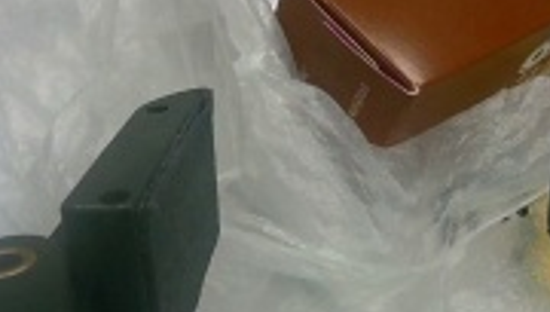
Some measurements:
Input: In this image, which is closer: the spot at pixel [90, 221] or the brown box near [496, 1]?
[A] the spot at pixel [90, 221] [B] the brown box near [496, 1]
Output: [A] the spot at pixel [90, 221]
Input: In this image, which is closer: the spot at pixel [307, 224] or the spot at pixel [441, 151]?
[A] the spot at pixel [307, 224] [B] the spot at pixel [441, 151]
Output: [A] the spot at pixel [307, 224]
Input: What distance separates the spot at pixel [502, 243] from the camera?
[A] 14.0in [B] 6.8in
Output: [B] 6.8in
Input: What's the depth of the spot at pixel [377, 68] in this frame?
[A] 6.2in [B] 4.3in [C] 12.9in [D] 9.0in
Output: [A] 6.2in
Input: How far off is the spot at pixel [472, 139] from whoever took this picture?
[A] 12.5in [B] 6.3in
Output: [B] 6.3in
